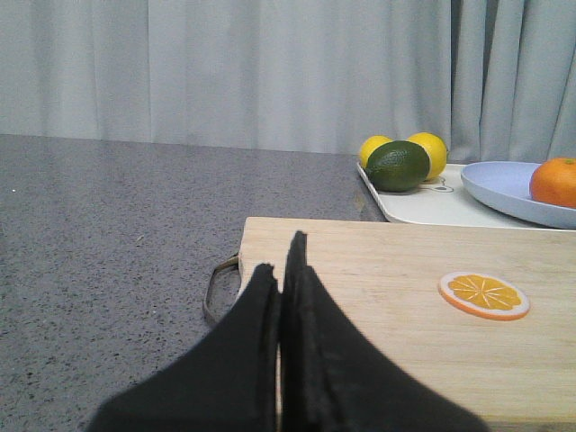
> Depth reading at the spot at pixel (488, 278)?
approximately 32.5 centimeters
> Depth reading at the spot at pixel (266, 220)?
approximately 41.5 centimeters
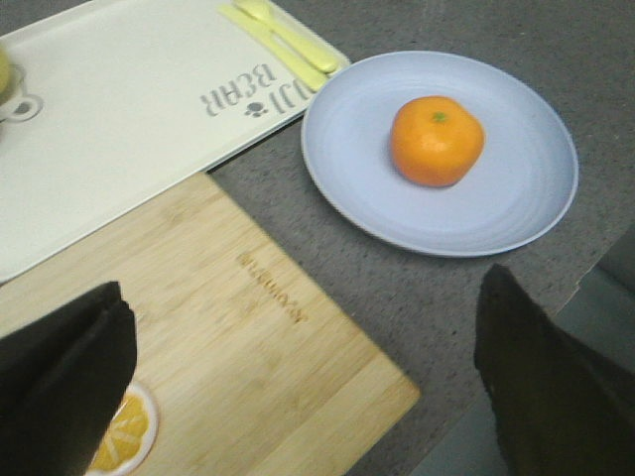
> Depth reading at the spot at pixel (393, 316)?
approximately 34.0 centimeters
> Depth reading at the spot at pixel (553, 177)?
approximately 38.9 centimeters
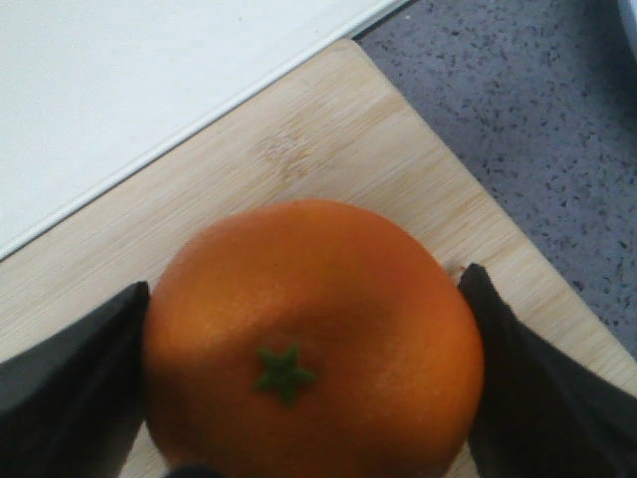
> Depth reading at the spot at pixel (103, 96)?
approximately 18.5 centimeters
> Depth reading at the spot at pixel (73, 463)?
approximately 7.6 centimeters
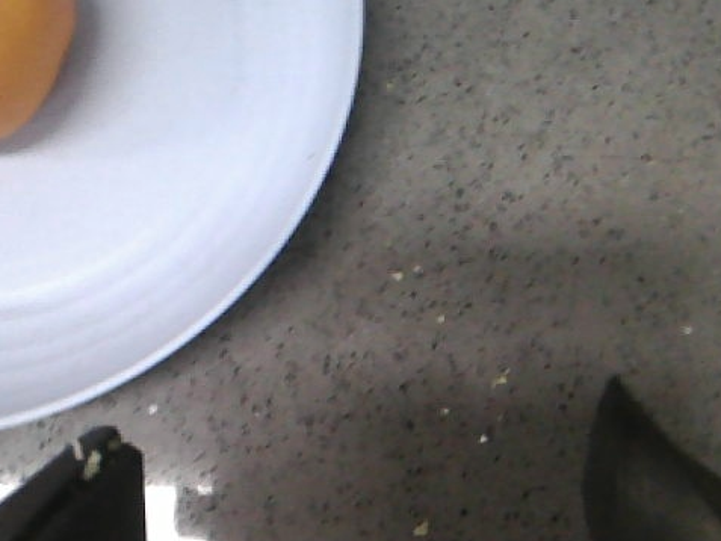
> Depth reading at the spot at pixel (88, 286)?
approximately 21.9 centimeters
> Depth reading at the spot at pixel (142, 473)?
approximately 11.6 centimeters
